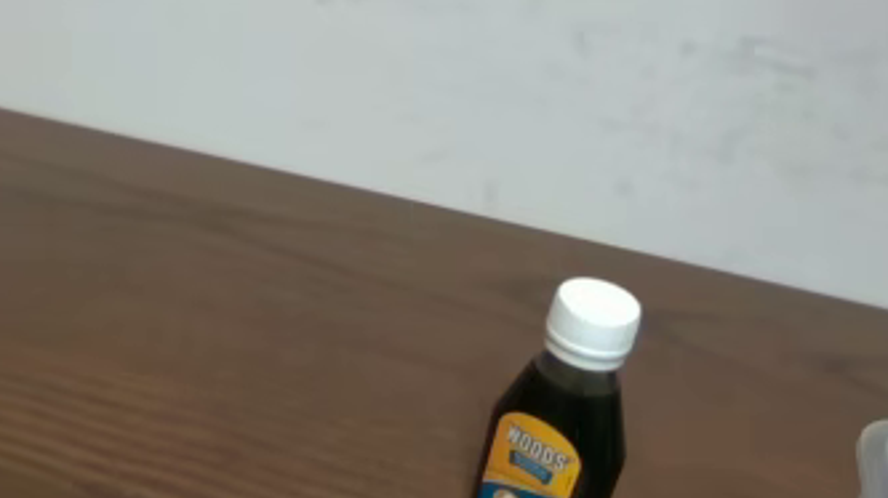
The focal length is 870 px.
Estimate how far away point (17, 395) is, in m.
0.380
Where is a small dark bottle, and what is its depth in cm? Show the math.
Location: (553, 459)
Edges: (500, 400), (621, 440)
Span in the image = √((621 − 500)² + (440 − 400)²) = 127 px
True span ≈ 4.6 cm
Depth = focal length × true span ÷ span in the image = 870 × 4.6 ÷ 127 = 31.5 cm
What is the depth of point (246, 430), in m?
0.385
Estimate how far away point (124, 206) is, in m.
0.554
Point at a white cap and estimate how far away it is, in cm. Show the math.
Location: (588, 328)
Edges: (550, 310), (634, 338)
Span in the image = √((634 − 550)² + (338 − 310)²) = 89 px
True span ≈ 3.0 cm
Depth = focal length × true span ÷ span in the image = 870 × 3.0 ÷ 89 = 29.3 cm
